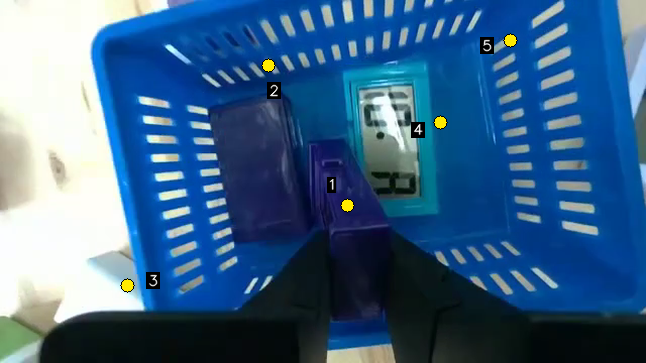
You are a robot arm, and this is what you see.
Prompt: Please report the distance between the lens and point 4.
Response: 6 inches from the camera.

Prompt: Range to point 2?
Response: It's roughly 5 inches from the lens.

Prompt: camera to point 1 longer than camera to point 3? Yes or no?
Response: no

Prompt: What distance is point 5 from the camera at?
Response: 5 inches, roughly.

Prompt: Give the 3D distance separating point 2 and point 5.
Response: roughly 4 inches

